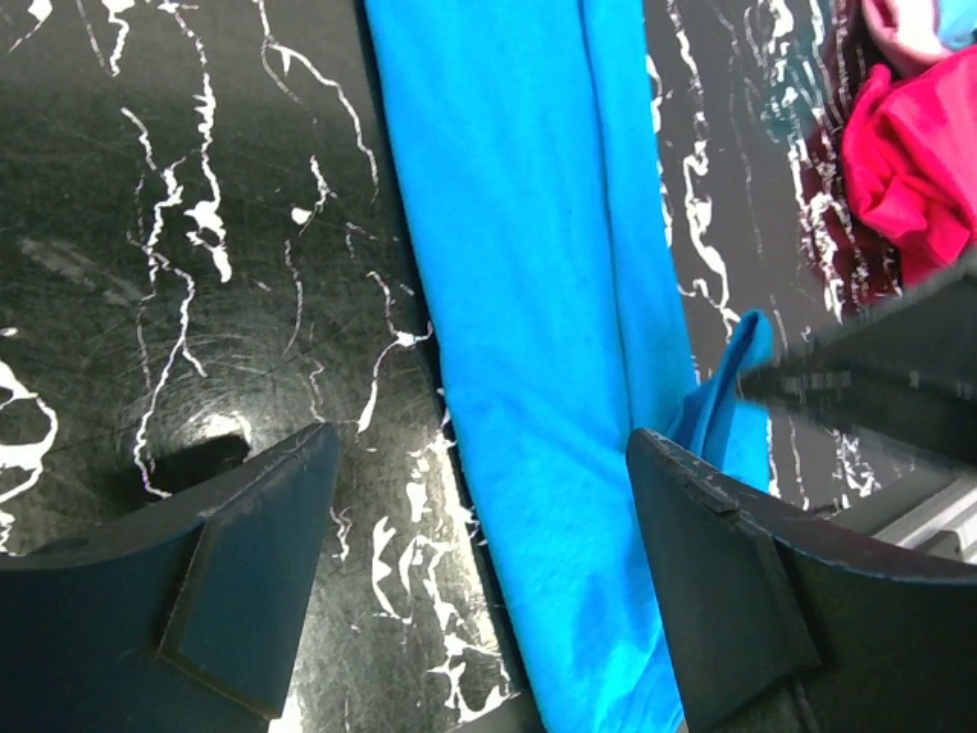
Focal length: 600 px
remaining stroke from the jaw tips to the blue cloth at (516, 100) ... 7 inches
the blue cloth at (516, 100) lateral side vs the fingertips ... right
